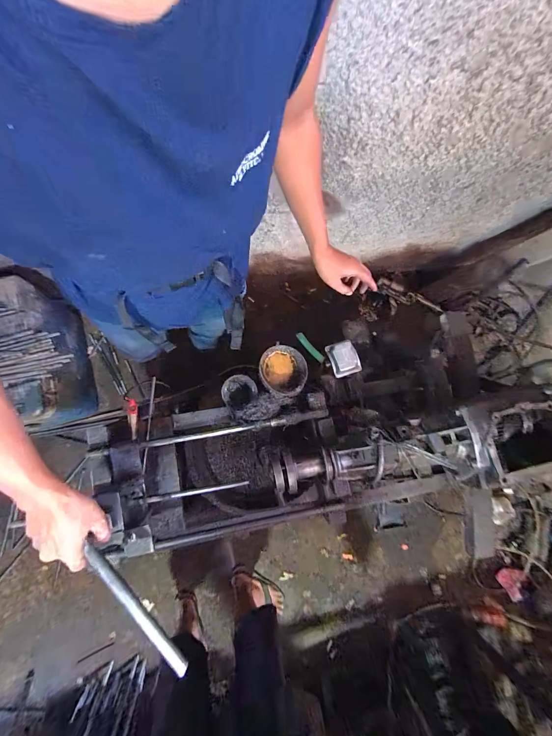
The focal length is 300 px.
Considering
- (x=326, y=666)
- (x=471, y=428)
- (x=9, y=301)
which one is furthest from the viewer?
(x=326, y=666)

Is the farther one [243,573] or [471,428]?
[243,573]

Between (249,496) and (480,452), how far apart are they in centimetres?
75.7

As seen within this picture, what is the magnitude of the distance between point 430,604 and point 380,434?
117.7 centimetres

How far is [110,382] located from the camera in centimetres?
129.6

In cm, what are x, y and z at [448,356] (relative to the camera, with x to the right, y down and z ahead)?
(48.0, -3.1, 82.5)

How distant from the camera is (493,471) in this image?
1.950 feet

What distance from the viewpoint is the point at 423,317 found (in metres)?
1.416

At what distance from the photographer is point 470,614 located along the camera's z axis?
127.7cm

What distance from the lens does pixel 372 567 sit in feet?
4.260

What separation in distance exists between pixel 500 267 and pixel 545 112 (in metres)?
0.637

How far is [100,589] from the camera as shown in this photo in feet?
4.191

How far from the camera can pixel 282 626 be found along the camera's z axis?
119.3cm

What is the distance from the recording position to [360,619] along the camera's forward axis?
1.232 m

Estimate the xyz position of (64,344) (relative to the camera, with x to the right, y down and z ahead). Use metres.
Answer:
(-0.804, -0.090, 1.126)

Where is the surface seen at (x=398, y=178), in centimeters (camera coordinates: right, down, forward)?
(36.9, -57.1, 89.3)

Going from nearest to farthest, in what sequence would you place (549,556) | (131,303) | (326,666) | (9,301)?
(131,303) → (9,301) → (326,666) → (549,556)

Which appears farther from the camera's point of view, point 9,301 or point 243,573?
point 243,573

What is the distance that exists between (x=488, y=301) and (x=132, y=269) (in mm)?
1728

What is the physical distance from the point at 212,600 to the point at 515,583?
132.9 centimetres

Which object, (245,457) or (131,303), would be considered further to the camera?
(245,457)

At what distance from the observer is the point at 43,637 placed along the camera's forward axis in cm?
116.6

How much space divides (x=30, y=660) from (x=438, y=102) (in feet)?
7.278
